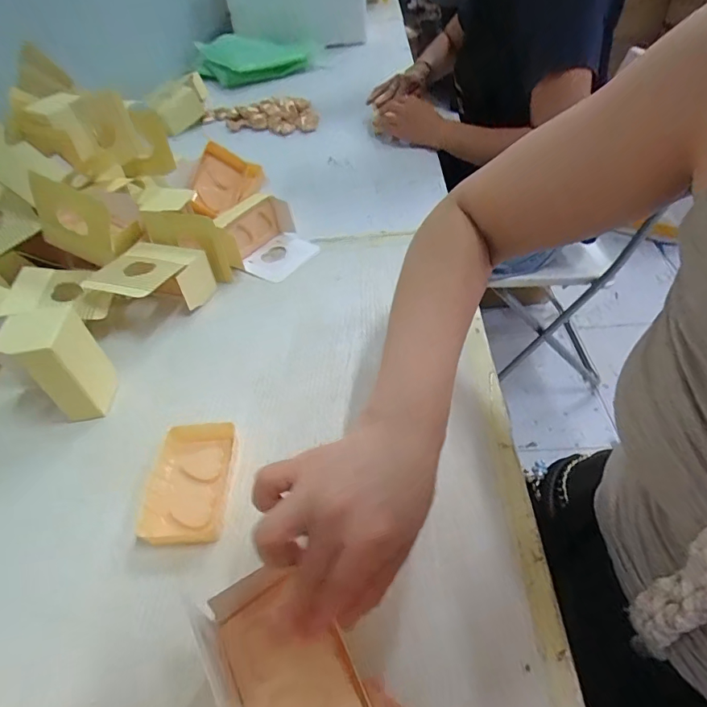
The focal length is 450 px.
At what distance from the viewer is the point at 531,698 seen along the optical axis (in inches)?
10.32

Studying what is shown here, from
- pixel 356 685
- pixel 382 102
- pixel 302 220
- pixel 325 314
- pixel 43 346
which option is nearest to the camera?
pixel 356 685

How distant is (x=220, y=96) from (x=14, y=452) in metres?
1.177

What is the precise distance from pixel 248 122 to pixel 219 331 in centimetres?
71.8

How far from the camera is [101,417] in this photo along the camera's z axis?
45.1 cm

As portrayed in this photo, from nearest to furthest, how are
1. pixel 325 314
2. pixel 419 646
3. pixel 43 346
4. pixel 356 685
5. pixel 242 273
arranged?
pixel 356 685, pixel 419 646, pixel 43 346, pixel 325 314, pixel 242 273

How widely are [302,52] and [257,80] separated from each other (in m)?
0.204

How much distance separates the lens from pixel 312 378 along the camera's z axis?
1.508 ft

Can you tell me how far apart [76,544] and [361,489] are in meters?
0.258

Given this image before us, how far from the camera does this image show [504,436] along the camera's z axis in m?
0.388

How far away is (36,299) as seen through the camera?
1.705 ft

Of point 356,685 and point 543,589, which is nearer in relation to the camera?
point 356,685

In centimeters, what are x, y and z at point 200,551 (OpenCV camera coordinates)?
(-11.7, 15.0, 34.2)

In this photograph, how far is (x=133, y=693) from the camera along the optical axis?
0.930 feet

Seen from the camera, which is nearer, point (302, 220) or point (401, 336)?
point (401, 336)

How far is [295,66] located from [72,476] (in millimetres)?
1384

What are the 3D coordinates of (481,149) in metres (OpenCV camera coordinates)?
(0.221, -0.352, 0.775)

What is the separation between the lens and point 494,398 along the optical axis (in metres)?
0.413

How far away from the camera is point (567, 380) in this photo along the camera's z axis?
1.308 m

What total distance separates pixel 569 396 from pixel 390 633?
1.154 meters

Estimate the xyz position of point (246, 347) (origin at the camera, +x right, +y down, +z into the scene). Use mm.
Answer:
(-118, -7, 498)

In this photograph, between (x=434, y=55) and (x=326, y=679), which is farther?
(x=434, y=55)

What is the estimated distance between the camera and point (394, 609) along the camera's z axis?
0.294 m
